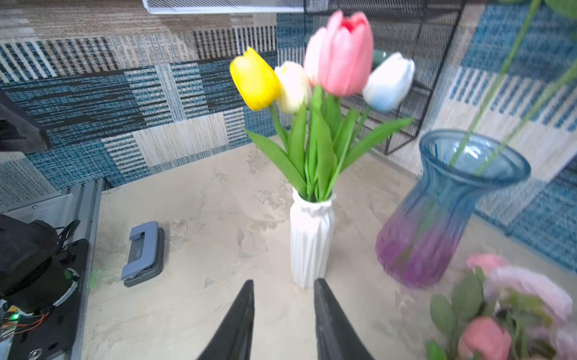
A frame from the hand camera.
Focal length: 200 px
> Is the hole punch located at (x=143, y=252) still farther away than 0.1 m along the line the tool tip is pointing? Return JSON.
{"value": true}
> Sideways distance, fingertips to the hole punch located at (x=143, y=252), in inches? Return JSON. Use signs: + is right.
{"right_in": -10.0}
